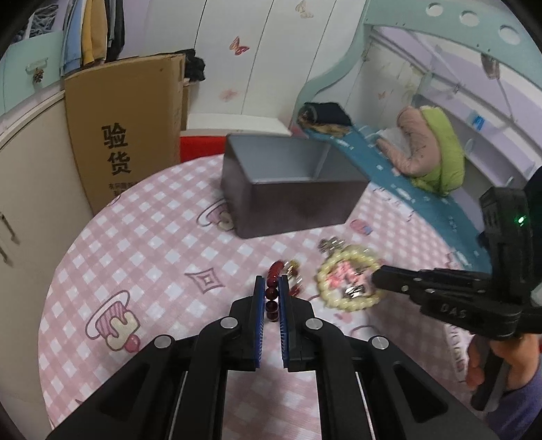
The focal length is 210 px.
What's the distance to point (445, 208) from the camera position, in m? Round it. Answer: I'd say 1.14 m.
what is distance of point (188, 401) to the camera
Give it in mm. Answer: It's 36 mm away.
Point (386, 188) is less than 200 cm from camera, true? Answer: Yes.
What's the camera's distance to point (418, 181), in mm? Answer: Maybe 1211 mm.
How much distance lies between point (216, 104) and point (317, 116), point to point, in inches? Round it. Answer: Straight line: 27 in.
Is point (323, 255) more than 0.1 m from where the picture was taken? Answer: Yes.
